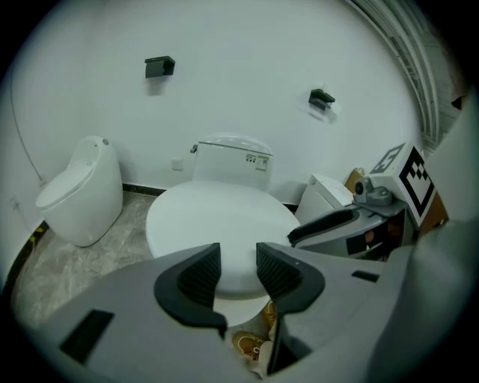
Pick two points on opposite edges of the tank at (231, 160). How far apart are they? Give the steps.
True span ~ 36.6 cm
Endpoints: (196, 155), (272, 167)
Apparent span = sqrt((272 - 196)**2 + (167 - 155)**2) = 77 px
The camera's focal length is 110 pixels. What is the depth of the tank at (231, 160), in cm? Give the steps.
Distance = focal length * true span / apparent span = 110 * 36.6 / 77 = 52.3 cm
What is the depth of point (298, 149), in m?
0.83
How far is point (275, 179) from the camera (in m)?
0.96
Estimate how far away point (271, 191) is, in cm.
103.0
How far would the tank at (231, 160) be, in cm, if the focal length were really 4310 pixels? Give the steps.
Distance = focal length * true span / apparent span = 4310 * 36.6 / 77 = 2048.6 cm
